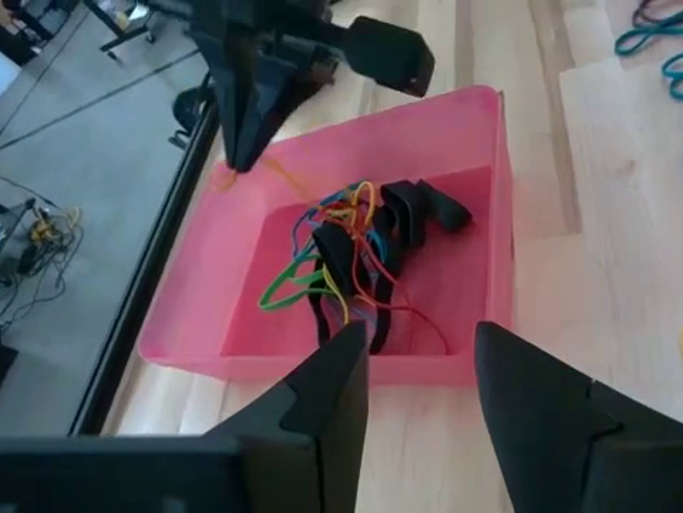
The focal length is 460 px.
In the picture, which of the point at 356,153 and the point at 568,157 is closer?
the point at 568,157

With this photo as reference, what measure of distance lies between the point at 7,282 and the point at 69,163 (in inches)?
37.82

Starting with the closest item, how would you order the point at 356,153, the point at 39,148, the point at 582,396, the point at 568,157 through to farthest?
the point at 582,396, the point at 568,157, the point at 356,153, the point at 39,148

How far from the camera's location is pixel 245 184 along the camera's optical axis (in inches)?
16.79

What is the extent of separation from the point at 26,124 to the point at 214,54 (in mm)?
4992

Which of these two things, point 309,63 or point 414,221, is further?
point 414,221

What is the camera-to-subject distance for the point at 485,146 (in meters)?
0.328

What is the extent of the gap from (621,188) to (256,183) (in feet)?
0.965

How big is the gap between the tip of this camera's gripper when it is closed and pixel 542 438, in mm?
42

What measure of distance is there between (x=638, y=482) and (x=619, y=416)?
0.046 feet

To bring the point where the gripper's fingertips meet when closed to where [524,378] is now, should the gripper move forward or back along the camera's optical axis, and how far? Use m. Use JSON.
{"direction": "back", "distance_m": 0.033}

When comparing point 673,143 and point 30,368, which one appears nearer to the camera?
point 673,143

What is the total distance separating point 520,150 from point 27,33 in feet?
19.564

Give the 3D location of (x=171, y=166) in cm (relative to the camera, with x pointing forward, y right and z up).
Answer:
(259.3, -91.7, 49.2)

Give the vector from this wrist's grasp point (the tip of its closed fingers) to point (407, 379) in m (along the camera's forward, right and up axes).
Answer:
(0.161, 0.020, -0.052)

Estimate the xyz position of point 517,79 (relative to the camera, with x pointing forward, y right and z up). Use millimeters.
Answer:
(373, 147, 148)

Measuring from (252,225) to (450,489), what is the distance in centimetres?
28.9

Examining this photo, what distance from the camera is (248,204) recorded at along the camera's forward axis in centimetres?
43.8

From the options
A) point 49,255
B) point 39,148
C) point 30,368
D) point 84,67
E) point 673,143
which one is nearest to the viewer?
point 673,143

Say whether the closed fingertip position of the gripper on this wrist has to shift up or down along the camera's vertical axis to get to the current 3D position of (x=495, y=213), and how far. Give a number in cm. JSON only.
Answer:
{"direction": "up", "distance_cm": 4.4}

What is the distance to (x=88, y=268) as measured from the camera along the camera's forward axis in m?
2.464

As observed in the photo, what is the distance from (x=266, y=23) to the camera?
0.255m

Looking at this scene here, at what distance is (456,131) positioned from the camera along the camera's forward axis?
0.323 meters

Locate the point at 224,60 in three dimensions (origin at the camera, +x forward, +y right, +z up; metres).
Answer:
(0.260, -0.064, 0.108)

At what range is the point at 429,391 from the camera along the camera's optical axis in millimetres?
277

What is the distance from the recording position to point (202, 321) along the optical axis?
0.375 metres

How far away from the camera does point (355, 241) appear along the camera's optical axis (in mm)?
323
